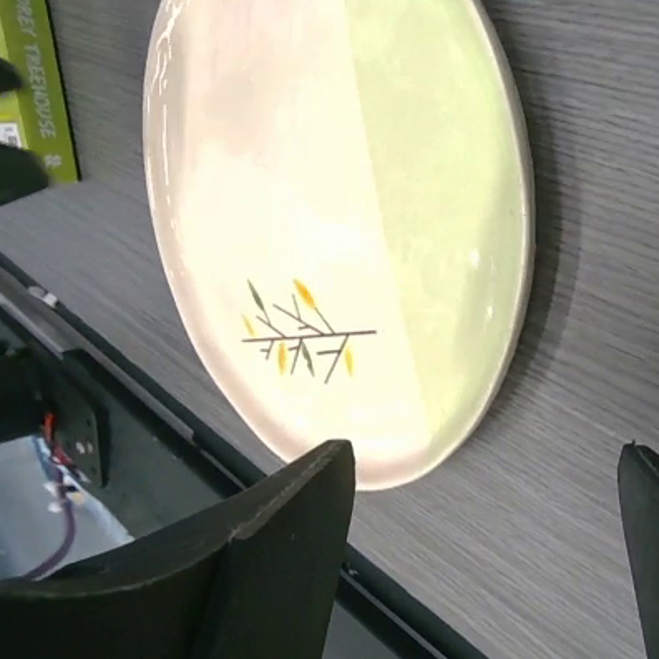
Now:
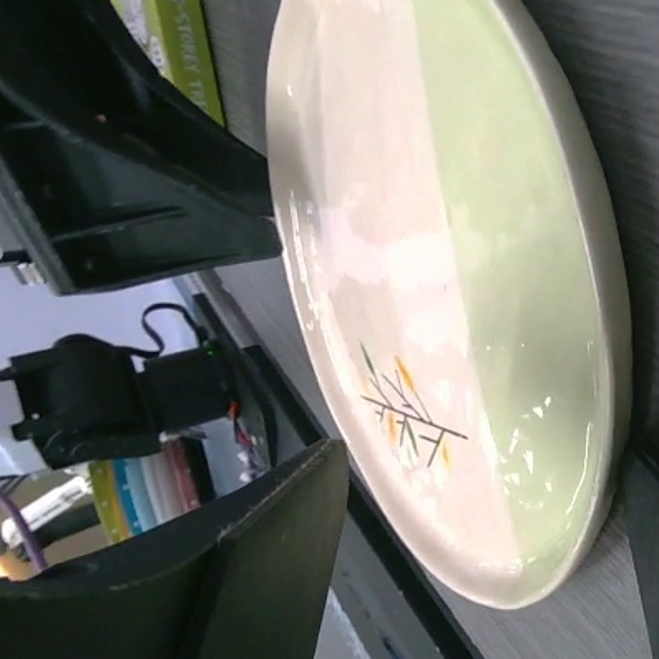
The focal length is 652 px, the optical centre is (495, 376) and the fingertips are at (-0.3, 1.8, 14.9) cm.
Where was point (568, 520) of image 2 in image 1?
[482, 373]
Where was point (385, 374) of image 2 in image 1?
[278, 303]
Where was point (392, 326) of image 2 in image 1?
[291, 247]
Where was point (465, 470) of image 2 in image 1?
[371, 366]
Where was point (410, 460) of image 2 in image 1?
[303, 383]
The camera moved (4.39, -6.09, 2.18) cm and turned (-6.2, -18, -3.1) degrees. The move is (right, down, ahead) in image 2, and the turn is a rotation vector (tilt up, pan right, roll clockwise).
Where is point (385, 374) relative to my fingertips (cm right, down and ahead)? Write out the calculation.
Same point in image 1: (278, 303)
Lens distortion: small
Without the rotation = (278, 303) rotated by (6.2, 18, 3.1) degrees = (494, 230)
Shift in y = 230 − 374 = -144 px
Pixels from centre = 230 − 376 = -146 px
Depth = (focal length × move down − pixels from centre × move ahead) ÷ shift = (652 × (-6.09) − (-146) × 2.18) ÷ (-144) = (-3970.68 − (-318.28)) ÷ (-144) = -3652.4 ÷ (-144) = 25.4 cm
Right of the camera = (x − centre x) × depth ÷ focal length = (385 − 495) × 25.4 ÷ 652 = -4.3 cm
Down from the camera = (y − centre y) × depth ÷ focal length = (374 − 376) × 25.4 ÷ 652 = -0.1 cm
From the fingertips = (right, down, depth) − fingertips = (-4.3, -0.1, 25.4) − (-0.3, 1.8, 14.9) = (-4.0, -1.9, 10.5) cm
Would closing now pinch that exact spot? no
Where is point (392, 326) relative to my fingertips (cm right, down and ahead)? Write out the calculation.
Same point in image 1: (291, 247)
Lens distortion: small
Without the rotation = (291, 247) rotated by (6.2, 18, 3.1) degrees = (509, 174)
Shift in y = 174 − 326 = -152 px
Pixels from centre = 174 − 376 = -202 px
Depth = (focal length × move down − pixels from centre × move ahead) ÷ shift = (652 × (-6.09) − (-202) × 2.18) ÷ (-152) = (-3970.68 − (-440.36)) ÷ (-152) = -3530.32 ÷ (-152) = 23.2 cm
Right of the camera = (x − centre x) × depth ÷ focal length = (392 − 495) × 23.2 ÷ 652 = -3.7 cm
Down from the camera = (y − centre y) × depth ÷ focal length = (326 − 376) × 23.2 ÷ 652 = -1.8 cm
From the fingertips = (right, down, depth) − fingertips = (-3.7, -1.8, 23.2) − (-0.3, 1.8, 14.9) = (-3.4, -3.6, 8.3) cm
Would closing now pinch that exact spot? no
